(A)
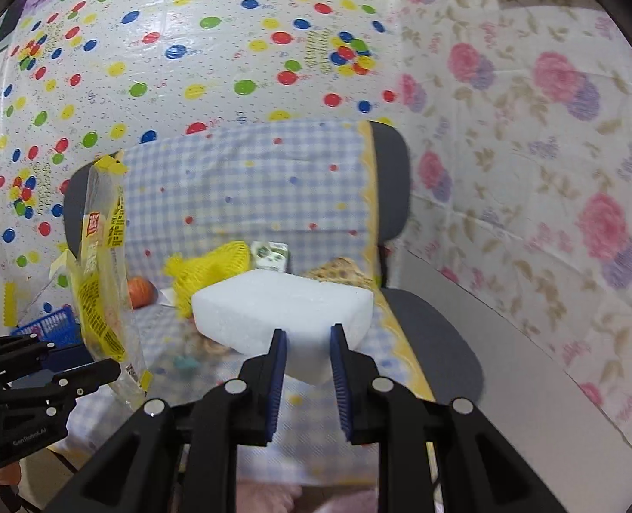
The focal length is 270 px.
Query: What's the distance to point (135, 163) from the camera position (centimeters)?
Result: Approximately 45.5 centimeters
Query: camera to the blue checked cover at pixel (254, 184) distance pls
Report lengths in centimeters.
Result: Approximately 49.0 centimeters
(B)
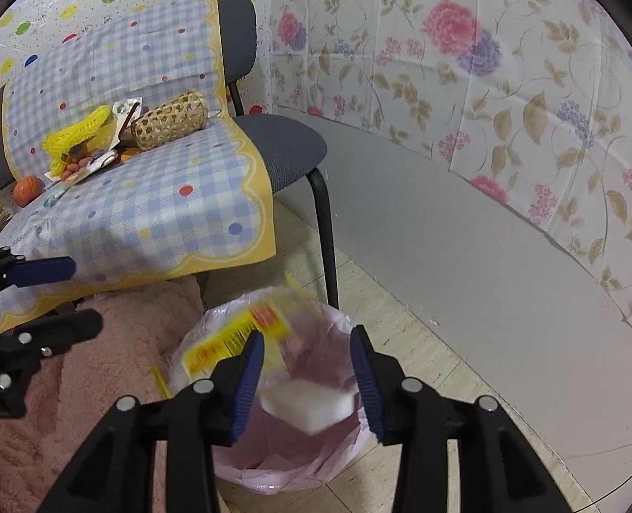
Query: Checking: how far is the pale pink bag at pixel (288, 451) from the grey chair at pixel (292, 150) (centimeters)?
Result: Approximately 40.5 centimeters
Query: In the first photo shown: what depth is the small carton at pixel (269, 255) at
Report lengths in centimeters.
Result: Approximately 49.3 centimeters
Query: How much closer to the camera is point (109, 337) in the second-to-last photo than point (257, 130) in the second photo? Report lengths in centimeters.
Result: 22.7 centimeters
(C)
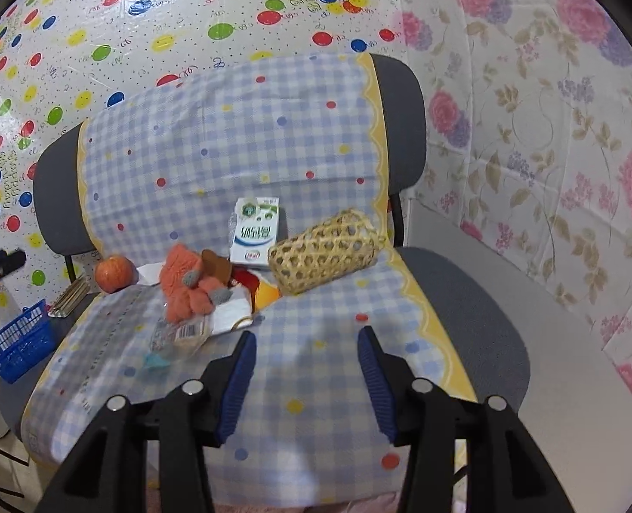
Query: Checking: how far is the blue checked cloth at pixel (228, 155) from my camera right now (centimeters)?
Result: Approximately 38.3 centimeters
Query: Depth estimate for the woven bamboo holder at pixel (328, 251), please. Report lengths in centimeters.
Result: Approximately 33.0 centimeters
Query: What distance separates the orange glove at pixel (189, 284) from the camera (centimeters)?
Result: Approximately 30.8 centimeters
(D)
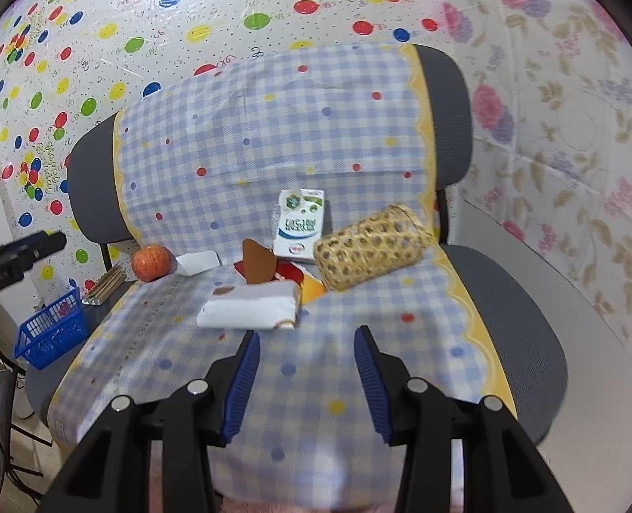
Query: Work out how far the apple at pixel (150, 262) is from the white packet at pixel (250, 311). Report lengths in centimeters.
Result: Approximately 26.8 centimeters
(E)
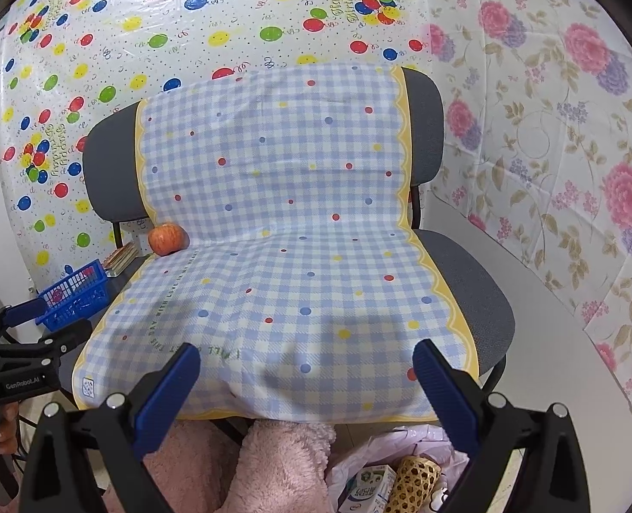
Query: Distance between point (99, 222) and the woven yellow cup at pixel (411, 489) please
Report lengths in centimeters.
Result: Approximately 94.3 centimeters
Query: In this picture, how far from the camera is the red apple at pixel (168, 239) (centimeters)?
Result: Approximately 49.0 centimeters
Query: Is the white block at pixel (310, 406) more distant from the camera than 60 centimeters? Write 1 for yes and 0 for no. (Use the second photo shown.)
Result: 0
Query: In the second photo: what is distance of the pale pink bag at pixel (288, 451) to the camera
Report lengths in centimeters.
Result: Approximately 30.0 centimeters
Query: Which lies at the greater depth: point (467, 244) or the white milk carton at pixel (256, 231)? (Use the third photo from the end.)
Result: Point (467, 244)
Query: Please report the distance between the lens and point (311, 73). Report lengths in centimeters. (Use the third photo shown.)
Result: Approximately 36.3 centimeters
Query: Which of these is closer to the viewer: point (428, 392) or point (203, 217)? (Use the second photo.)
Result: Point (428, 392)
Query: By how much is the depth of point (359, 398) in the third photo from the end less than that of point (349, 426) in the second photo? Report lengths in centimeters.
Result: 6.2 centimeters
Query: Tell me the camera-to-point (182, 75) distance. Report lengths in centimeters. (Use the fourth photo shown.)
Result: Approximately 40.0 centimeters
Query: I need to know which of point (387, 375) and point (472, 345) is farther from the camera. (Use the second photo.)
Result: Point (472, 345)
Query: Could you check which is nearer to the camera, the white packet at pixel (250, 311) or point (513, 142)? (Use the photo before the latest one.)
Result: The white packet at pixel (250, 311)
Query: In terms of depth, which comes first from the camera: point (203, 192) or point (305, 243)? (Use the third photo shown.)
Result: Point (305, 243)
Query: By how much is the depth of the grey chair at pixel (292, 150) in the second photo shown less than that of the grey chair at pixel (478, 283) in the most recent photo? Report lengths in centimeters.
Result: 5.5 centimeters
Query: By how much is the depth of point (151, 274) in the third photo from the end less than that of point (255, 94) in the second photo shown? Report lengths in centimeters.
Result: 37.4 centimeters
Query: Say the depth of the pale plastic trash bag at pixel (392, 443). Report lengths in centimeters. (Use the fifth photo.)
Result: Approximately 34.4 centimeters
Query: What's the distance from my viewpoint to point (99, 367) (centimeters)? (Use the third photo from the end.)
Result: Approximately 23.1 centimeters
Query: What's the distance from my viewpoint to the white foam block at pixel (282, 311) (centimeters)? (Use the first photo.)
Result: Approximately 14.2 centimeters
